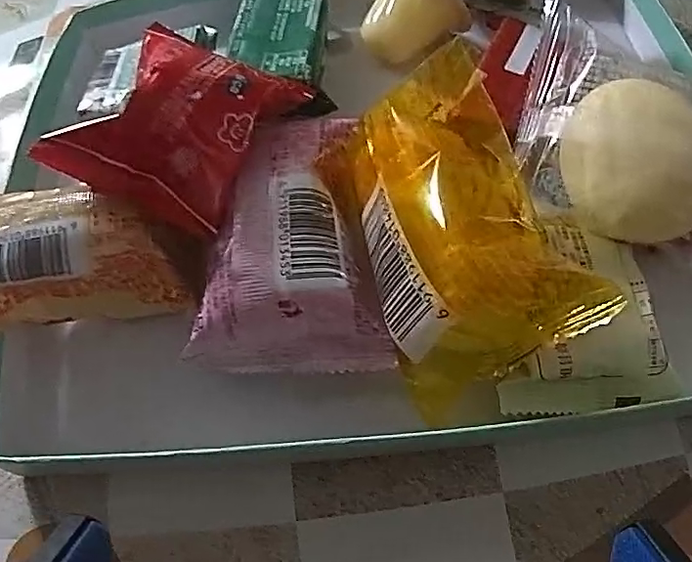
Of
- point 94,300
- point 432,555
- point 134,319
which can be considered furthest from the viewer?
point 134,319

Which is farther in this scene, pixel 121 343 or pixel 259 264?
pixel 121 343

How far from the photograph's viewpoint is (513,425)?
158 millimetres

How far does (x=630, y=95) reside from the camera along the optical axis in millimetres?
176

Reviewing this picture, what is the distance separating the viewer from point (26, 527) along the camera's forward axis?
181 mm

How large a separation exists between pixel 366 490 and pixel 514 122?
0.449ft

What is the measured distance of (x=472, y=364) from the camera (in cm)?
16.0

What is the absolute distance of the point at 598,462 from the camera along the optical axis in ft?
0.573

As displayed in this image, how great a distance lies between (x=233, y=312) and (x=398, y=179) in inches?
2.39

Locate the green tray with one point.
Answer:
(249,443)

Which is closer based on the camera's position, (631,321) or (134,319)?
(631,321)

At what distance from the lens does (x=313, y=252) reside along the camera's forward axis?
174mm

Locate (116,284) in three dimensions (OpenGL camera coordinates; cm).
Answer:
(-7.5, 0.0, -18.8)

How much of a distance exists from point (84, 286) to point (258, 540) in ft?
0.325

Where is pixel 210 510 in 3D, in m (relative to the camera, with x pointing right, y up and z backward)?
(-0.044, -0.073, -0.180)

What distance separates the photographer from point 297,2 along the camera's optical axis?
251 millimetres

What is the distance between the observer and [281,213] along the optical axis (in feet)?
0.587

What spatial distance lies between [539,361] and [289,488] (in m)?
0.086
